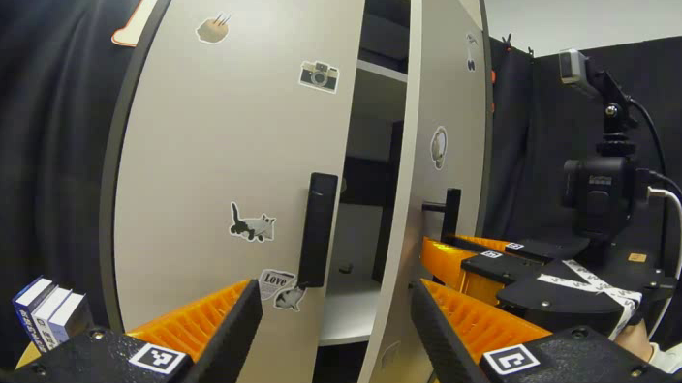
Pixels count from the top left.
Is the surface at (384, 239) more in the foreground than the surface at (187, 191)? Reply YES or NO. NO
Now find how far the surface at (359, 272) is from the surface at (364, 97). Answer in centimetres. 49.2 cm
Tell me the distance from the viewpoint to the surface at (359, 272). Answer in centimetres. 77.5 cm
